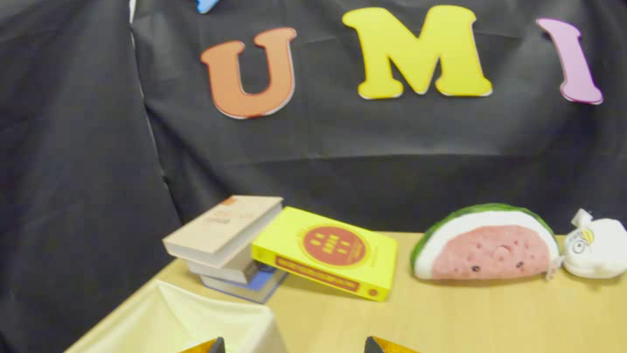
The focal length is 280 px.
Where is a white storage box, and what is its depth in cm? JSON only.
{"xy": [167, 319], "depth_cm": 34.7}
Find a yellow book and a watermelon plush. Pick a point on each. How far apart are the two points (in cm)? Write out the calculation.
Yellow book: pixel (330, 251), depth ≈ 51.2 cm
Watermelon plush: pixel (493, 243), depth ≈ 41.2 cm
Difference in the image plane ≈ 28.6 cm
Depth difference = 51.2 − 41.2 = 10.0 cm
Straight-line distance = √(difference in the image plane² + depth difference²) = √(28.6² + 10.0²) = 30.3 cm
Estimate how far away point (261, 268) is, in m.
0.548
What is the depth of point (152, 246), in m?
1.019
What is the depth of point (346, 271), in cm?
47.0
